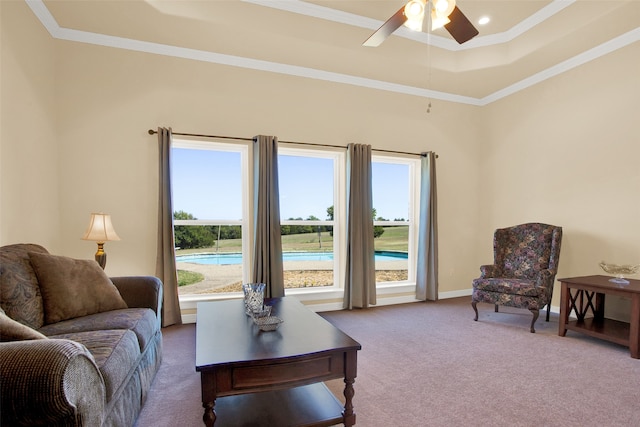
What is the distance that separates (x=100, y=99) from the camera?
11.6 ft

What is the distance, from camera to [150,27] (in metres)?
3.34

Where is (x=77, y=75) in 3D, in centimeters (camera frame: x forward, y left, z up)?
(345, 254, 144)

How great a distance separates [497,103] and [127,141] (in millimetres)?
5122

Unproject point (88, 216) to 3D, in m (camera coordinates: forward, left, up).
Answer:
(3.50, 2.45, -0.03)

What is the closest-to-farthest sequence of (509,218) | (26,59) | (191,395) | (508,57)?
(191,395), (26,59), (508,57), (509,218)

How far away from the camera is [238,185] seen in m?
4.11

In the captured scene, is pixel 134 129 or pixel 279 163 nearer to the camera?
pixel 134 129

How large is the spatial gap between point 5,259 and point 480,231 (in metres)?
5.53

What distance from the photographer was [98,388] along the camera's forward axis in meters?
1.31

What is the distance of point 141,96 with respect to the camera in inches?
144

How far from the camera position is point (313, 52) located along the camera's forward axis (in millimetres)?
3775

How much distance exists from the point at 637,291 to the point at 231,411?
336 cm

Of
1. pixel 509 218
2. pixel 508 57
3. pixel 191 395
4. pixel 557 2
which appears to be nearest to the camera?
pixel 191 395

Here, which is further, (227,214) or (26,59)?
(227,214)

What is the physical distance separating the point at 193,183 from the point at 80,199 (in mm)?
1141

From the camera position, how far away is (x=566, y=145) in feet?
13.5

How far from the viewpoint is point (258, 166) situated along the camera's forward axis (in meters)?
3.88

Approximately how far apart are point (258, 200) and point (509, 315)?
3.37m

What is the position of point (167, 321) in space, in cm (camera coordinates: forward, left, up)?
(359, 166, -118)

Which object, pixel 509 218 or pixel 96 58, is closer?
pixel 96 58

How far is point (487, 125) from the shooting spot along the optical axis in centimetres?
523

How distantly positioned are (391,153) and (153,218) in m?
3.18
